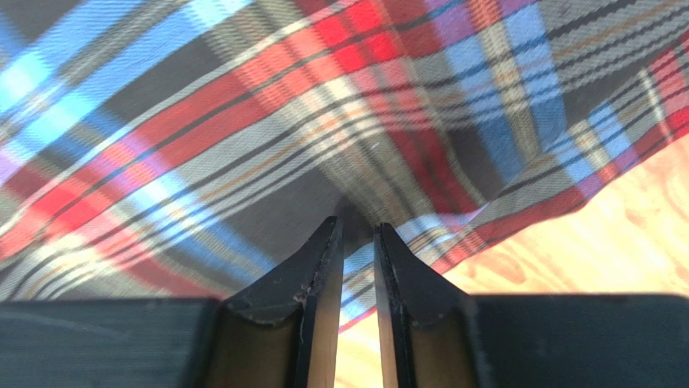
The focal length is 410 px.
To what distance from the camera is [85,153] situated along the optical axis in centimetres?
15.5

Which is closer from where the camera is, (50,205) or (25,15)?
(25,15)

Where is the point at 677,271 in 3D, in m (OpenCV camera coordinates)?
(0.155, 0.036, 0.184)

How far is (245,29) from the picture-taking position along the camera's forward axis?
0.13 meters

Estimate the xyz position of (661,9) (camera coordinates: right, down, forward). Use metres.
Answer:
(0.097, -0.056, 0.118)

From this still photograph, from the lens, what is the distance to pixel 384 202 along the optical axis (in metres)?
0.16

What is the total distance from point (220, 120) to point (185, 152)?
0.79 inches

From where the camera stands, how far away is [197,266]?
0.608 ft

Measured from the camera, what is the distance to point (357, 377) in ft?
0.81

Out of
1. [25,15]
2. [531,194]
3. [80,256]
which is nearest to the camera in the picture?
[25,15]

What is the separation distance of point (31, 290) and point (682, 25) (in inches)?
11.24

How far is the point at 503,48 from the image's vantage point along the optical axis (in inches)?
5.04

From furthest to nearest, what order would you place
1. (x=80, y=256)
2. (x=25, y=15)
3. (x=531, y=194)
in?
(x=80, y=256)
(x=531, y=194)
(x=25, y=15)

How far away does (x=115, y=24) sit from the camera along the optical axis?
0.13 metres

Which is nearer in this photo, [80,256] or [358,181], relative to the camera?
[358,181]

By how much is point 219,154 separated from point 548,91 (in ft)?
0.39

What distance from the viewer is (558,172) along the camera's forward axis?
158mm

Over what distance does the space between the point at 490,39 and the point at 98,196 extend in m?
0.16

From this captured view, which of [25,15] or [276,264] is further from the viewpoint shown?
[276,264]

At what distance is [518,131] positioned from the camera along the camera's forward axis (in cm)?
14.6

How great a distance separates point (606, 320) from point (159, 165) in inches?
6.07

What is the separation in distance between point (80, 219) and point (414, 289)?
155 mm

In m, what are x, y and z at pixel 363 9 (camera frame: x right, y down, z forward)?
(0.006, -0.056, 0.122)
